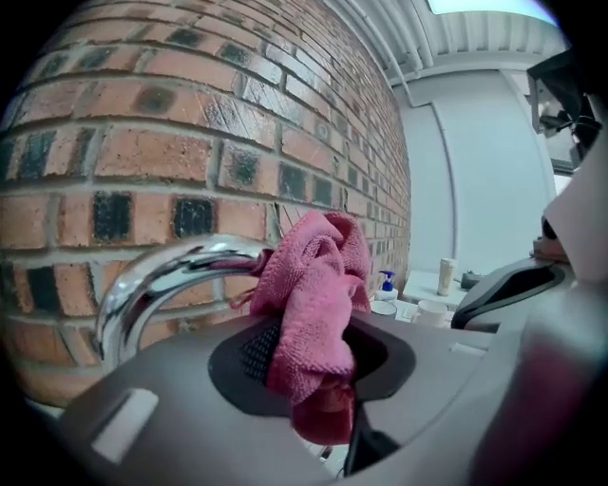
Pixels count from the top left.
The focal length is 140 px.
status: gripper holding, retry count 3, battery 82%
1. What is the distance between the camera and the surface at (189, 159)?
Roughly 0.103 m from the viewpoint.
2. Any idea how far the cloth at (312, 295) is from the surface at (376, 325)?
Roughly 0.043 m.
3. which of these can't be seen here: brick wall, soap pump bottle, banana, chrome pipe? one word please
banana
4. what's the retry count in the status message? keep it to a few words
3 retries
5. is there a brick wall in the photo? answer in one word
yes
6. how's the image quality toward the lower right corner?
blurry and dark
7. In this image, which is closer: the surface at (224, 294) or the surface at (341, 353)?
The surface at (341, 353), it seems.
